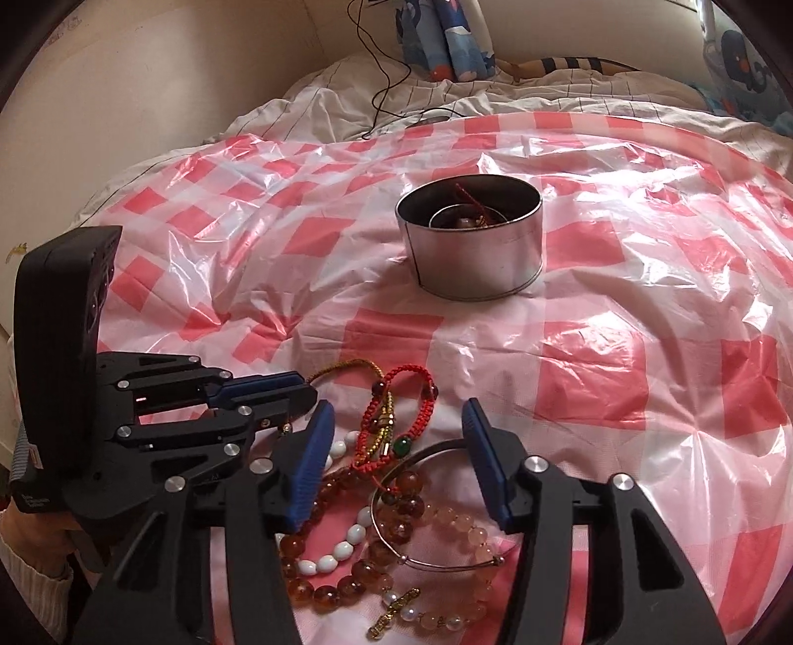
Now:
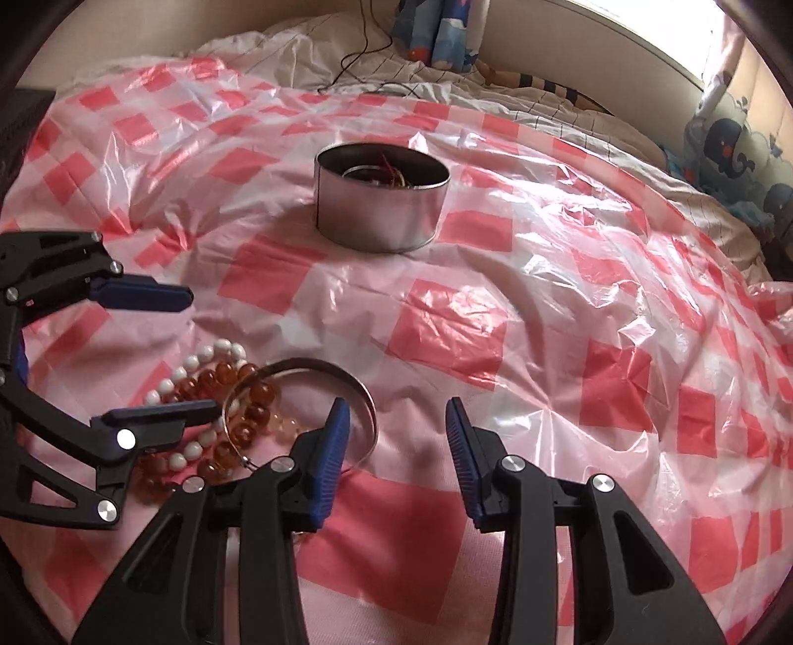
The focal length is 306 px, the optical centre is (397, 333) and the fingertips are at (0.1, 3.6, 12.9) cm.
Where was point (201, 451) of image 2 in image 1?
[352, 550]
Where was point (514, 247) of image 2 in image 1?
[626, 255]
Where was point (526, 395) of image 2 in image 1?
[675, 423]
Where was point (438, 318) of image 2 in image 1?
[578, 365]
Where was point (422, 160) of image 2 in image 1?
[504, 184]
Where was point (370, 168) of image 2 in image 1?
[453, 207]
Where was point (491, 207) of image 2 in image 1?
[586, 214]
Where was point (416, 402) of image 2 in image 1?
[576, 465]
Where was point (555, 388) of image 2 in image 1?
[698, 405]
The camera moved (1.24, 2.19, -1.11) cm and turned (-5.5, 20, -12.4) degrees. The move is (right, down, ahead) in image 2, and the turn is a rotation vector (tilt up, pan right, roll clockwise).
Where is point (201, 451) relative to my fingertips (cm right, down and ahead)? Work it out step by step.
Match in image 1: (352, 550)
Lens distortion: too large to triangulate
Depth: about 11.0 cm
Right of the camera: about -8.9 cm
Down from the camera: about 5.4 cm
From the fingertips = (right, down, depth) - fingertips = (-8.9, 5.4, 11.0) - (0.1, 3.6, 12.9) = (-9.0, 1.8, -1.9) cm
Is that point where the fingertips would close? no
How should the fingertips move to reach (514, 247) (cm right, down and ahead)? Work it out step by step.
Match in image 1: (626, 255)
Lens distortion: too large to triangulate
Depth: about 20.1 cm
Right of the camera: about 8.4 cm
Down from the camera: about -6.1 cm
From the fingertips = (right, down, depth) - fingertips = (8.4, -6.1, 20.1) - (0.1, 3.6, 12.9) = (8.3, -9.7, 7.2) cm
Is that point where the fingertips would close? no
